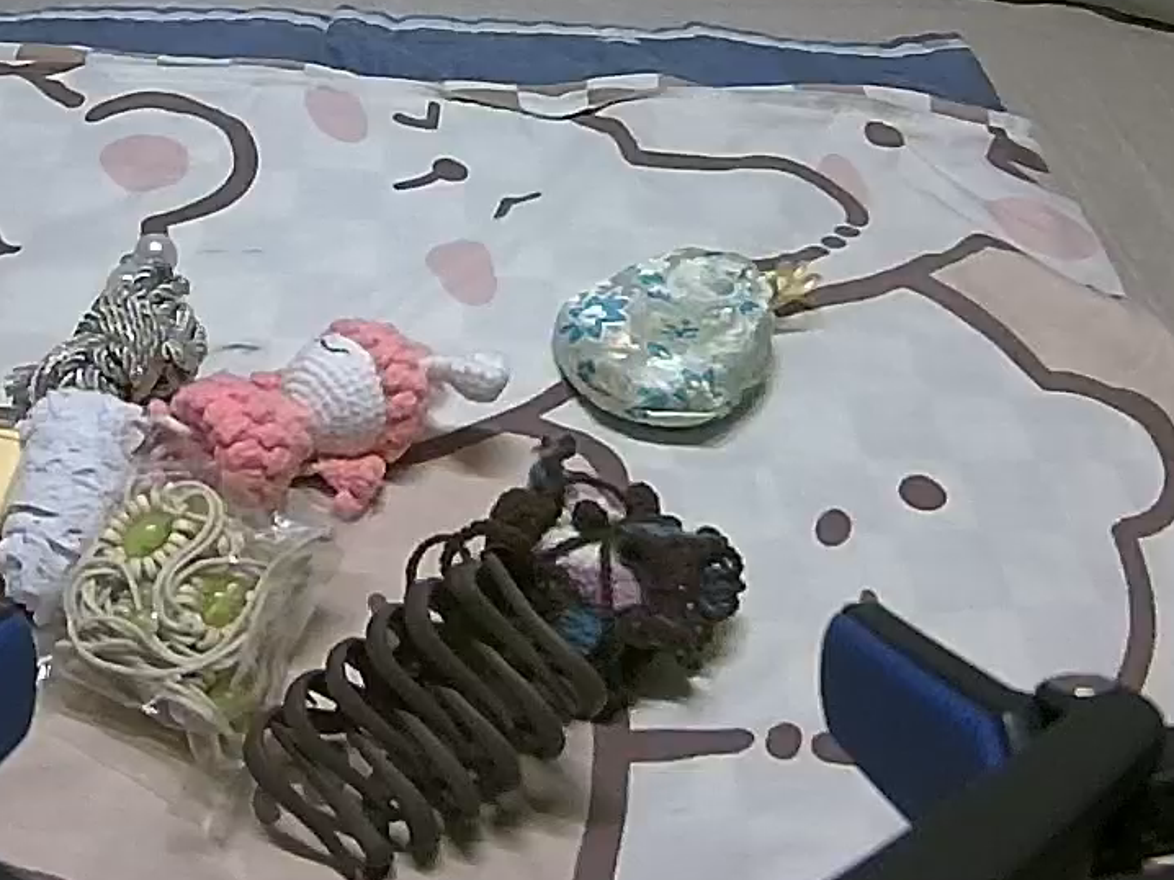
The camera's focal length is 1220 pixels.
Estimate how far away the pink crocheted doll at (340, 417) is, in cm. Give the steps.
Actual size ≈ 5.9 cm
Opposite edges: (310, 346), (374, 498)
Size in the image = √((374 − 310)² + (498 − 346)²) = 165 px
Distance = focal length × actual size / size in the image = 1220 × 5.9 / 165 = 43.6 cm
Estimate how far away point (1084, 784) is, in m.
0.071
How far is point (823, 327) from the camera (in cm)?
51.7
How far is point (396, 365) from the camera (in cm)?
43.5
